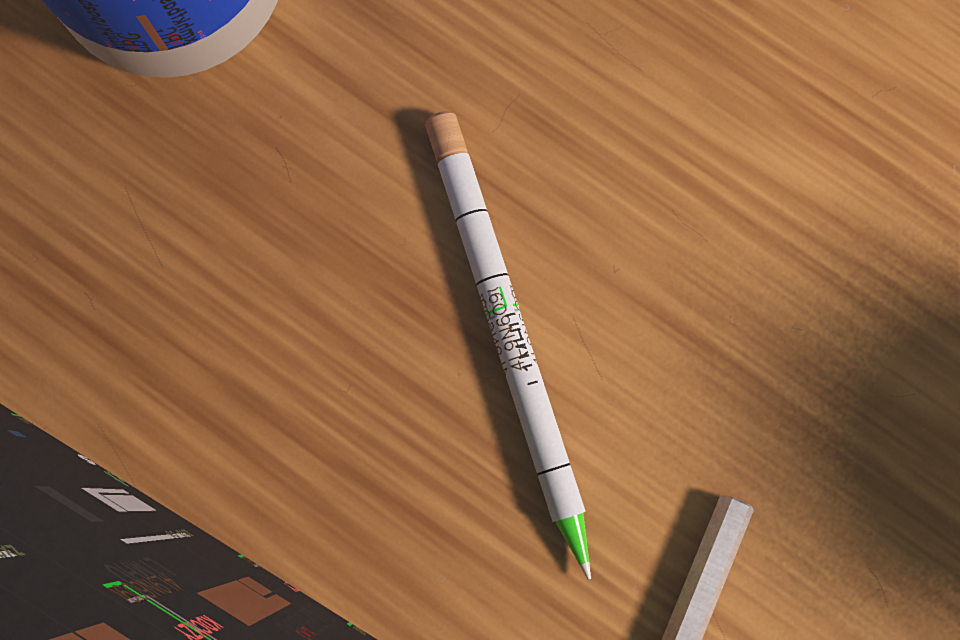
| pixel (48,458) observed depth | 21.8 cm |
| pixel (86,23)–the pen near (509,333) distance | 11.1 cm |
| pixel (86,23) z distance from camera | 23.5 cm |
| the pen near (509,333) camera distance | 24.4 cm |
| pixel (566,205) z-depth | 25.6 cm |
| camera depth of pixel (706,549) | 23.8 cm |
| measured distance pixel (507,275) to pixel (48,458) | 10.3 cm |
